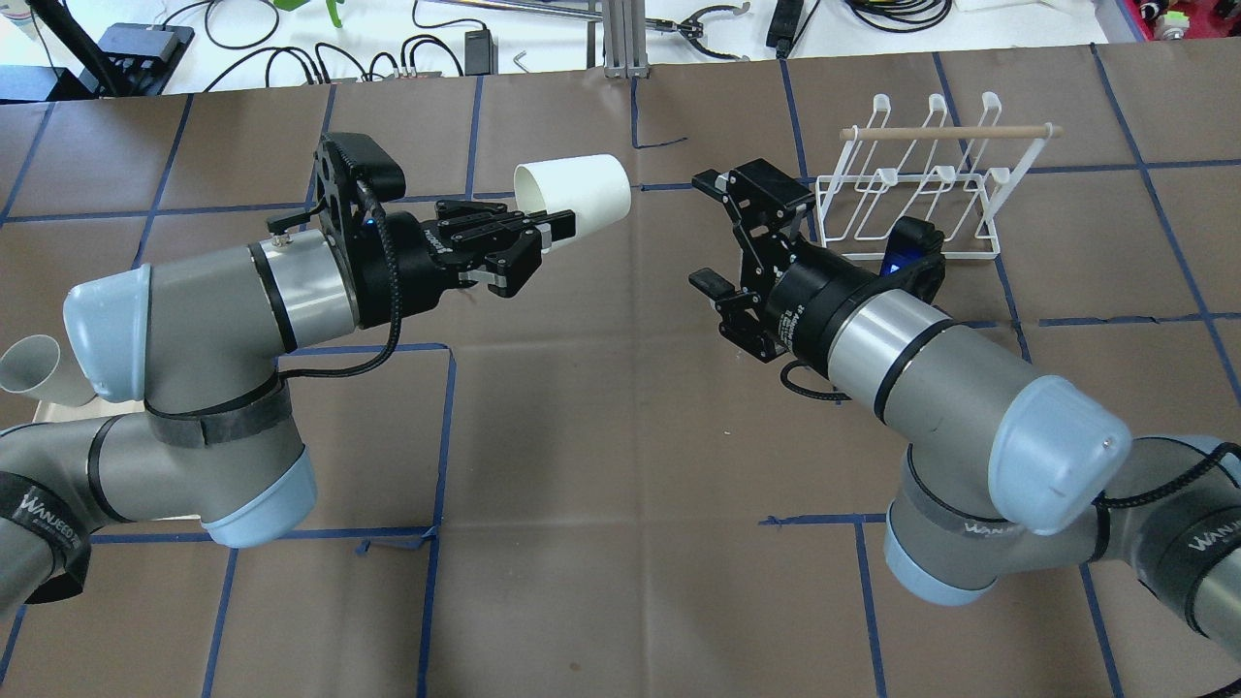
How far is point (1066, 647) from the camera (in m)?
0.713
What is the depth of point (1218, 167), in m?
0.947
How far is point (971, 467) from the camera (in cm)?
36.6
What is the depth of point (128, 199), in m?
1.038
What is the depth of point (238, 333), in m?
0.415
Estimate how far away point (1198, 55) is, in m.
1.036
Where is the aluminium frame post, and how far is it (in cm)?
(624, 52), 102.6 cm
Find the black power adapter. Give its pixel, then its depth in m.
(479, 47), 1.214 m
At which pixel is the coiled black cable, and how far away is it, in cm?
(892, 15), 120.8 cm
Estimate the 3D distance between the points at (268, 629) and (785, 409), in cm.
65.2
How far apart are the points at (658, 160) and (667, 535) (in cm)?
54.1
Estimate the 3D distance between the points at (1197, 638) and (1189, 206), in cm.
56.5
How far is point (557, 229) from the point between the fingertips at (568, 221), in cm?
2.3
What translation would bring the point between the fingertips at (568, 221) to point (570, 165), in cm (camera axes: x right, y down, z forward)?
0.0, -5.3, 2.3
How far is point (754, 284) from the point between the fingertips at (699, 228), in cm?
8.2
